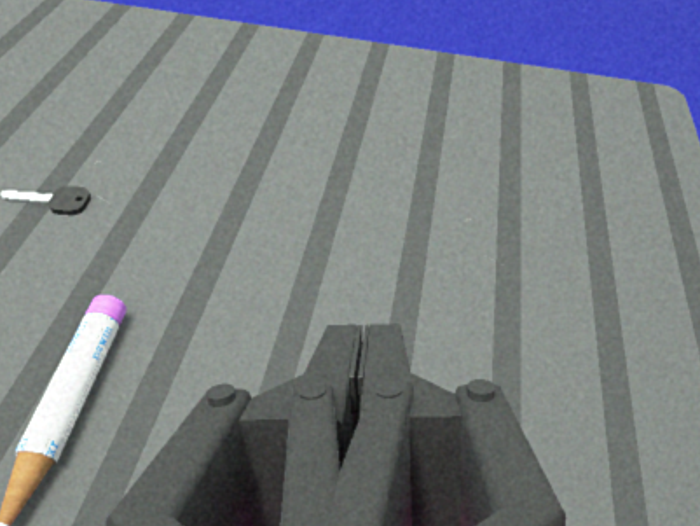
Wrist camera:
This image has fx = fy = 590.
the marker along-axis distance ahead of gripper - 82 mm
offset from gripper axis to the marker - left 124 mm, down 65 mm
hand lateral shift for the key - left 175 mm
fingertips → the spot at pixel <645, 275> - 234 mm
